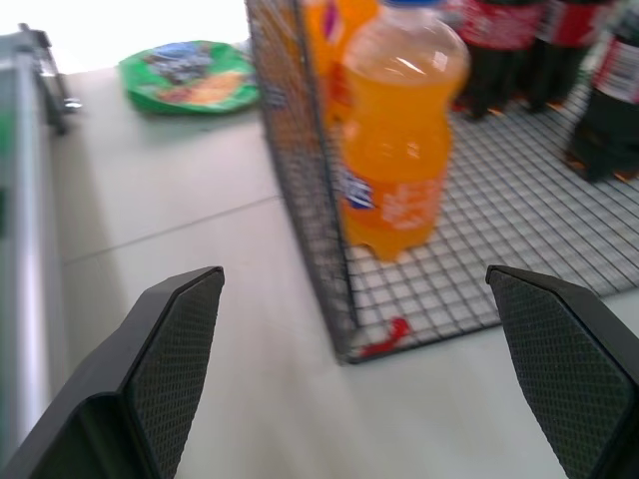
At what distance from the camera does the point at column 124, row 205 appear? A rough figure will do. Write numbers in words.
thirty-one centimetres
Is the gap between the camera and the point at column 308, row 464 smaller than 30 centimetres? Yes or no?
yes
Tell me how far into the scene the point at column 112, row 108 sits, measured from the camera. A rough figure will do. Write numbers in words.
forty-two centimetres
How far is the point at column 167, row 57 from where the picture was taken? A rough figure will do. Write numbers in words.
forty-four centimetres
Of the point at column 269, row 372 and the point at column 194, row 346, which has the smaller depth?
the point at column 194, row 346
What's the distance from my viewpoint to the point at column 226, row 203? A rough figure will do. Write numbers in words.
thirty-one centimetres
